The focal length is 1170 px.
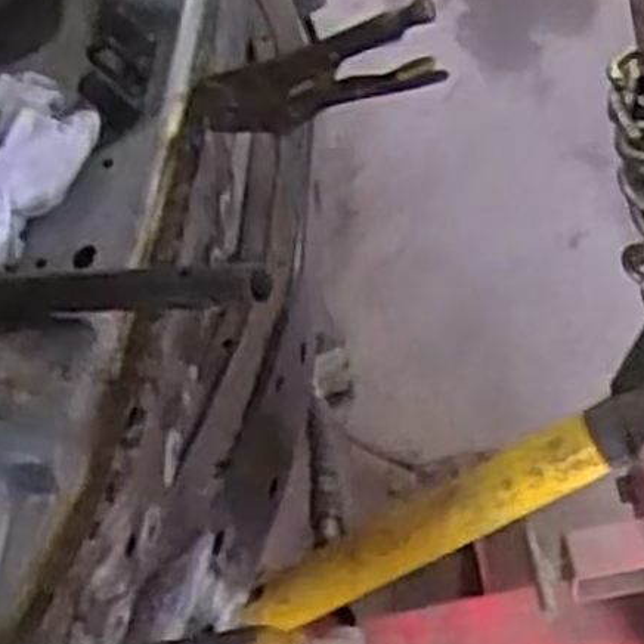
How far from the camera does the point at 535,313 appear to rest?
1.677 m

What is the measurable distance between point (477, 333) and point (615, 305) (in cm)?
21.0

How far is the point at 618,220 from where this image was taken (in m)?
1.720

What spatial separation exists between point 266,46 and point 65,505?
54.7cm

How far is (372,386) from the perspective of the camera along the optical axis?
63.82 inches

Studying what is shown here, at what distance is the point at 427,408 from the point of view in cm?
165.3

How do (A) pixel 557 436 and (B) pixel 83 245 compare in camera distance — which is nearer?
(B) pixel 83 245

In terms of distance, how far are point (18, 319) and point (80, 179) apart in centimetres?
13.0

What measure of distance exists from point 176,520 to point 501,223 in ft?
3.933

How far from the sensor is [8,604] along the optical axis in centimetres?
61.1

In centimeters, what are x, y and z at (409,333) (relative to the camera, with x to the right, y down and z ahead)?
(12.3, 1.5, 163.1)

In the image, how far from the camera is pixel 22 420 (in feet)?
2.238

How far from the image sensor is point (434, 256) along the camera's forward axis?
1.771 m

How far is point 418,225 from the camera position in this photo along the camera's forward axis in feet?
5.888

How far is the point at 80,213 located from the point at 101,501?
22.9cm

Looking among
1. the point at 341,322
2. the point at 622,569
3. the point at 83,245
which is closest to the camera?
the point at 83,245

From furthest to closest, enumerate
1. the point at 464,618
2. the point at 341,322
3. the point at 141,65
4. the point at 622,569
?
the point at 341,322, the point at 464,618, the point at 622,569, the point at 141,65

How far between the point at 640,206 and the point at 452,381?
874 mm

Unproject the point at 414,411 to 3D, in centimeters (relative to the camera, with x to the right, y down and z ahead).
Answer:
(13.0, 12.4, 164.8)

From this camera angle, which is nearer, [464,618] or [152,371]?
[152,371]

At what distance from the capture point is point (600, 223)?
1.716 metres

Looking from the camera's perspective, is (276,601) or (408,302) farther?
(408,302)

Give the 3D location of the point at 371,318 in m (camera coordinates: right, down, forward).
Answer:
(0.070, -0.006, 1.640)
